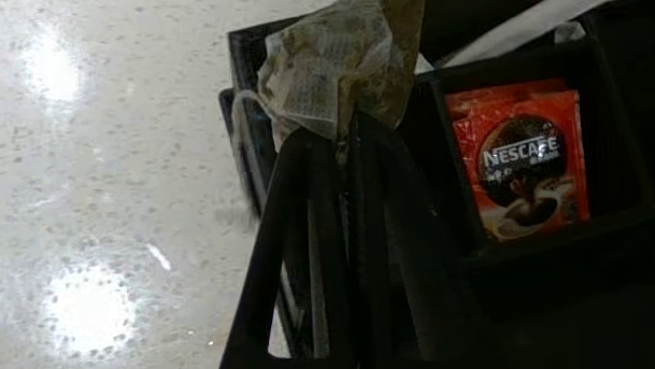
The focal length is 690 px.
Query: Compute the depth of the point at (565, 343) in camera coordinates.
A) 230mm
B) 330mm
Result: B
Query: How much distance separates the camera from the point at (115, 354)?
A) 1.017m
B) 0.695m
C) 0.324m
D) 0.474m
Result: C
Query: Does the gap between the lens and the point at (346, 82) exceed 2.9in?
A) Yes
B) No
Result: A
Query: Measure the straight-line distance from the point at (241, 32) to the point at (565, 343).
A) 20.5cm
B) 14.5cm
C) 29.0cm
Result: A
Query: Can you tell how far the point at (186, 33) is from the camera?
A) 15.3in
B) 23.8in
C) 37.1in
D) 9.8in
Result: A
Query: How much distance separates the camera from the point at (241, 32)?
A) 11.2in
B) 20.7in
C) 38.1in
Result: A
